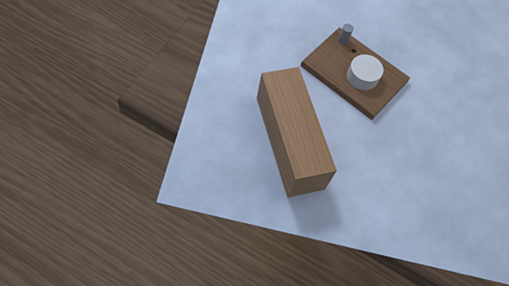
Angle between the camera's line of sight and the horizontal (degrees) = 62
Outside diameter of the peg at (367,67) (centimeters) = 3.5
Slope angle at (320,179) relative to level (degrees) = 90
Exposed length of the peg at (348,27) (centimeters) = 2.2
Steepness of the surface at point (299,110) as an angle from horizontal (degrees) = 0
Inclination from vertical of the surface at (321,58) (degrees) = 90
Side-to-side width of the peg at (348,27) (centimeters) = 1.2
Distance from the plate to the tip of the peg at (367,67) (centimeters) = 1.7
